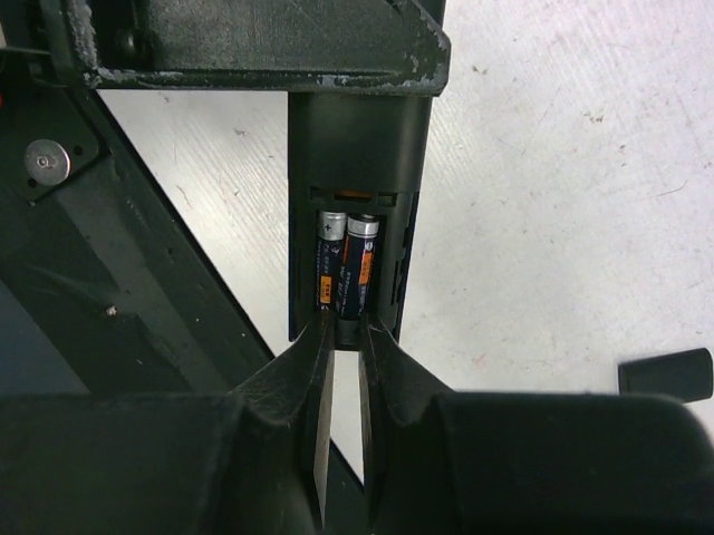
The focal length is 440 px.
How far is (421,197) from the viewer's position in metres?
0.290

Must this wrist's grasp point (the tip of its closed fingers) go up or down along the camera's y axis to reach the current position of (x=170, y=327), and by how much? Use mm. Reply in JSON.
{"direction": "down", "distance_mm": 25}

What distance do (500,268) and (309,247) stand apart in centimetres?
20.0

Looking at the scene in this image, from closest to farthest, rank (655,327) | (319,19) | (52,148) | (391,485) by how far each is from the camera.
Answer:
(391,485) → (319,19) → (52,148) → (655,327)

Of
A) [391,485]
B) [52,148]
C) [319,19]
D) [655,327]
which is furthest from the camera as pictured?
[655,327]

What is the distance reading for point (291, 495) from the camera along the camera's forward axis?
61 mm

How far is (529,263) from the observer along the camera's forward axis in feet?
0.977

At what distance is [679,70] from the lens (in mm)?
267

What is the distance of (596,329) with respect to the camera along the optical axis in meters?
0.306

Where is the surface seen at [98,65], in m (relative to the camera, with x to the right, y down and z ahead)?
(-0.054, -0.042, 0.092)

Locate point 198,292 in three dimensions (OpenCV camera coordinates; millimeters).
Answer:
(-111, 19, 311)

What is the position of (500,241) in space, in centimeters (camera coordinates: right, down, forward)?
(9.8, -1.7, 29.5)

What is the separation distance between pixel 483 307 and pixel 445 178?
93 millimetres

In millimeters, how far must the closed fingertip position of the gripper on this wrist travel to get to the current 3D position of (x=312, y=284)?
19

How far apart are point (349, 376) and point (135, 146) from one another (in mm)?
216

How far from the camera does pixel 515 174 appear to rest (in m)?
0.285

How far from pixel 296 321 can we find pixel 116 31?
0.094 m

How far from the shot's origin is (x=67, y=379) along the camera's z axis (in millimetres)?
328

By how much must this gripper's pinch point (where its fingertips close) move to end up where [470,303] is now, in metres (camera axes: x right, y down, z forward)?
(0.083, 0.007, 0.156)

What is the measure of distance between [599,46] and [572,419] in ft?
1.003

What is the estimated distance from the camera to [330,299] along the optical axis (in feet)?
0.462

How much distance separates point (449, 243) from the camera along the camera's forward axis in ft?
0.973

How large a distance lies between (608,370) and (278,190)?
0.872 ft

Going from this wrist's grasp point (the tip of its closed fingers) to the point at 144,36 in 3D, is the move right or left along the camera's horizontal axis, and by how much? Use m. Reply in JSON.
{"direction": "left", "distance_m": 0.045}

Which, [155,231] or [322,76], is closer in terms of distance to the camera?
[322,76]

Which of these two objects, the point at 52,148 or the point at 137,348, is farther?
the point at 137,348

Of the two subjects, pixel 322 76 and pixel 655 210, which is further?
pixel 655 210
